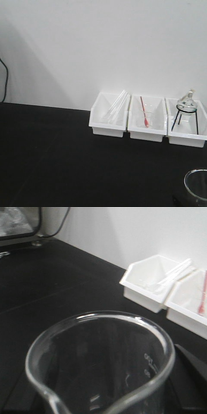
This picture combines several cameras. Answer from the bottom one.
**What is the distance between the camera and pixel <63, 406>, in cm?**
9.6 centimeters.

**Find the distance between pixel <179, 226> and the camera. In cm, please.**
72.6 centimeters.

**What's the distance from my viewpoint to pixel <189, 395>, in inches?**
3.1 inches.

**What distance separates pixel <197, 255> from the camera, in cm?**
72.3 centimeters.

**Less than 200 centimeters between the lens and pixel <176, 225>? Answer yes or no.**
Yes.

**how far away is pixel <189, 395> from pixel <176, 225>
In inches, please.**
30.0 inches.

